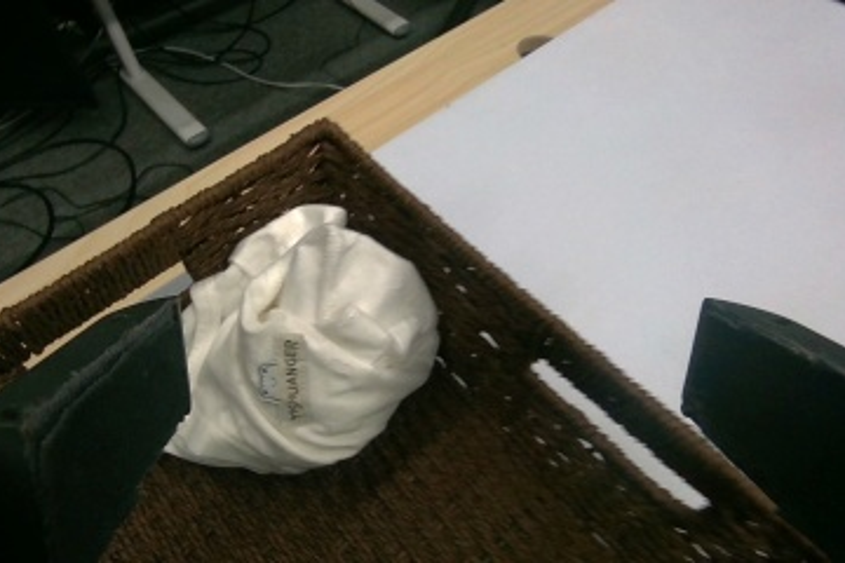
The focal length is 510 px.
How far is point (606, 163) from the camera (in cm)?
39.2
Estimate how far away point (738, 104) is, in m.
0.426
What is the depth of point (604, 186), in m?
0.380
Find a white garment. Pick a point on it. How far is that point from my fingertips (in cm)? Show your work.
Where the fingertips would meet: at (436, 310), depth ≈ 11.2 cm
White garment: at (311, 334), depth ≈ 21.2 cm
Ahead = object depth - fingertip depth = 21.2 - 11.2 = 10.0 cm
Right of the fingertips ≈ -4.2 cm
Down from the fingertips ≈ 1.6 cm
Distance = √(ahead² + right² + down²) = √(10.0² + (-4.2)² + 1.6²) = 11.0 cm
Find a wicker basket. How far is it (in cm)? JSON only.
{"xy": [491, 479], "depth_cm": 26.5}
